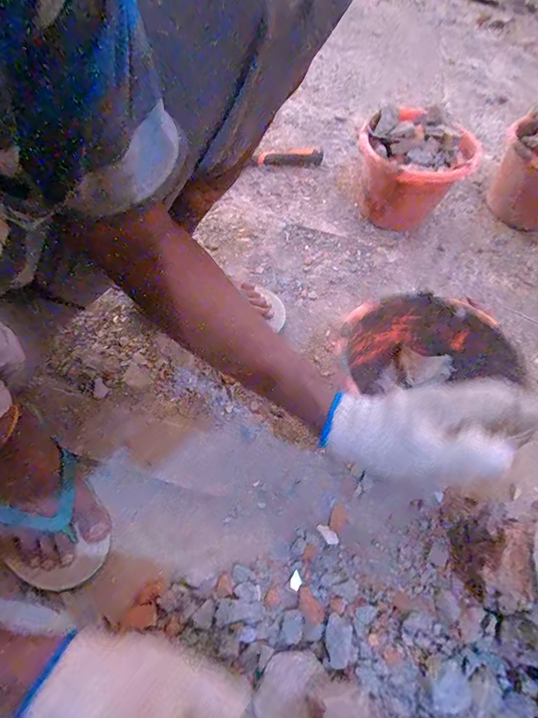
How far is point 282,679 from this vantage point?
0.405m

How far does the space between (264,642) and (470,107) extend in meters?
1.546

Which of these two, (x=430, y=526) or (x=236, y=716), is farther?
(x=430, y=526)

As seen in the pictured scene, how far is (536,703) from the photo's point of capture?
383 mm

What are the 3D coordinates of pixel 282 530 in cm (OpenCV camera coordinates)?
(1.9, 23.0, 50.5)

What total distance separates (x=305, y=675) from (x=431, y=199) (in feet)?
2.530

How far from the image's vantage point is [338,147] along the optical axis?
98.7 centimetres

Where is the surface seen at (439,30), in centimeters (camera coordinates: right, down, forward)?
(64.2, -123.4, 141.6)

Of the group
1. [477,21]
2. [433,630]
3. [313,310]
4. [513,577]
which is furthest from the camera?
[477,21]

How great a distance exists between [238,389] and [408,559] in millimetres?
333

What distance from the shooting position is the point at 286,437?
1.876 ft

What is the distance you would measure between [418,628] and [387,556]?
0.079 metres

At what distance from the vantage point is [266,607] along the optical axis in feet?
1.481

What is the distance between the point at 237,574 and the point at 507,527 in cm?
31.9

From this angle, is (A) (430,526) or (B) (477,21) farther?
(B) (477,21)

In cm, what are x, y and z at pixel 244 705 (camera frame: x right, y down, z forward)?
(-2.6, 36.6, 39.8)

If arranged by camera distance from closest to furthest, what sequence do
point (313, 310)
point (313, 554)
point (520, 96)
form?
point (313, 554)
point (313, 310)
point (520, 96)

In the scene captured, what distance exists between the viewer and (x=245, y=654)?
0.421 metres

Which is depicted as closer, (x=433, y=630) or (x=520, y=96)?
(x=433, y=630)

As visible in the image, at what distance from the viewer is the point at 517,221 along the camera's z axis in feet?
3.183

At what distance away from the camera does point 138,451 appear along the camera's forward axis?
0.543 meters

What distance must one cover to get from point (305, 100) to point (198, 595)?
120.9 centimetres

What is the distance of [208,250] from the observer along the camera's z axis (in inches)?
29.98
